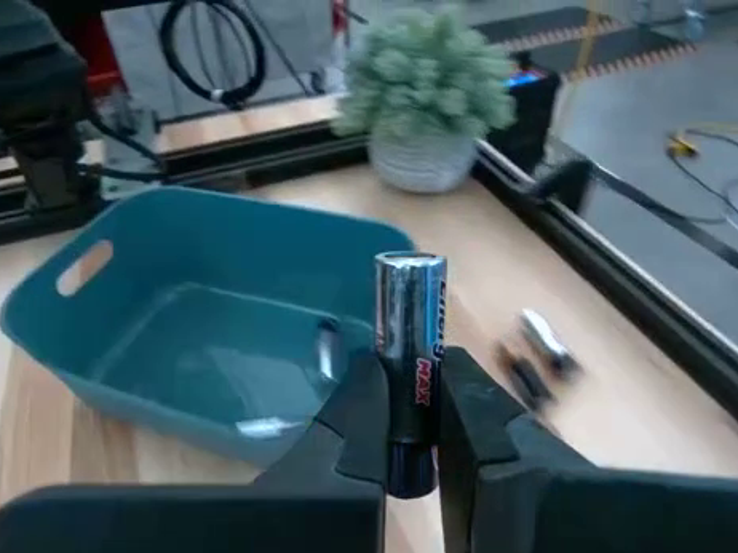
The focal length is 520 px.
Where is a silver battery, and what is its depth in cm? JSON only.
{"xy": [409, 366], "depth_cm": 9.6}
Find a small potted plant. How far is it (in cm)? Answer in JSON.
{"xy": [430, 87], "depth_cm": 38.3}
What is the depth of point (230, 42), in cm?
118.8
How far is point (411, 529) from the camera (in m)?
0.246
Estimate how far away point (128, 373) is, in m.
0.327
